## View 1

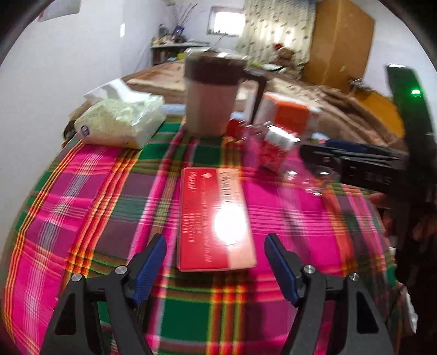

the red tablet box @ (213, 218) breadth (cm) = 5.8
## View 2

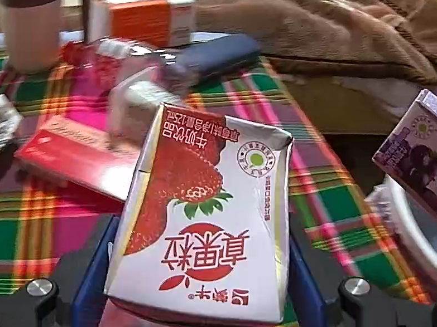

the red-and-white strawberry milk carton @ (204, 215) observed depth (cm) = 9.8
